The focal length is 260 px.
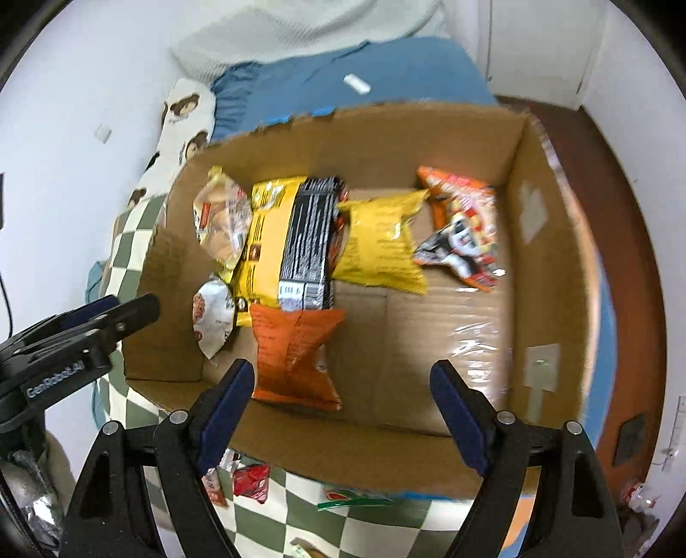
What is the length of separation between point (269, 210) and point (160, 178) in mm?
1010

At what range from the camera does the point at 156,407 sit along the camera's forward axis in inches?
11.37

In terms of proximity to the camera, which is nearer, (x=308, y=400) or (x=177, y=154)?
(x=308, y=400)

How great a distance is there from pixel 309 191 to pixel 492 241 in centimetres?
17.4

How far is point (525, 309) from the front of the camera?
169 millimetres

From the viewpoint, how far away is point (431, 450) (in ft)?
0.50

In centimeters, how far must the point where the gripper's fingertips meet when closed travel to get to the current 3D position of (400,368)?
9.9

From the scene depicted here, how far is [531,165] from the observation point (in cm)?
14.6

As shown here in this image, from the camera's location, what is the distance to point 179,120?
0.86 meters

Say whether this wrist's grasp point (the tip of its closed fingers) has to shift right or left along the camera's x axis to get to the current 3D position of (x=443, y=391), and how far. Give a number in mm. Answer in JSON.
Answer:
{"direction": "right", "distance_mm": 39}

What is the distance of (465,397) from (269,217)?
22.2cm

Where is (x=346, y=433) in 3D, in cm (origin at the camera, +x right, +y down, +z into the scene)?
(0.5, 10.8, 18.1)

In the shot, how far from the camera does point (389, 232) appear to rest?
197mm

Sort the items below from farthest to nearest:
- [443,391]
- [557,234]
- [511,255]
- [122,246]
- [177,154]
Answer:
[177,154] → [122,246] → [511,255] → [557,234] → [443,391]

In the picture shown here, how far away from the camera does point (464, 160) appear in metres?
0.20

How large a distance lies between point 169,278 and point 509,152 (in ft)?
1.12

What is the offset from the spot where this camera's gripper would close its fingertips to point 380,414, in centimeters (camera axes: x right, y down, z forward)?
(3.2, 6.7, 7.5)

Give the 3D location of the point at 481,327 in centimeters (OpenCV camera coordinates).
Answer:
(11.8, 3.0, 19.8)

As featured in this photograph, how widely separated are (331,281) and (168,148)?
1.18m

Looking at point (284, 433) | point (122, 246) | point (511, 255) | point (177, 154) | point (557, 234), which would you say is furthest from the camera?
point (177, 154)

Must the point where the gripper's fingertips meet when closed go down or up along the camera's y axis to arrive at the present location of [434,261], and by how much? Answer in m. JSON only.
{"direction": "up", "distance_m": 0.060}

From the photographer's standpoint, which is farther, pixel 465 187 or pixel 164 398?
pixel 465 187

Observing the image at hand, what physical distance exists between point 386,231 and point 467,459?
166 mm

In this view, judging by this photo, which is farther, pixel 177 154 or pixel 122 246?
pixel 177 154

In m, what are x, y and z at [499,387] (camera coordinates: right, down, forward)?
(0.132, 0.080, 0.180)

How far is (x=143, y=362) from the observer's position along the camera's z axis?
7.68 inches

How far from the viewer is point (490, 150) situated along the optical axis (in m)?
0.18
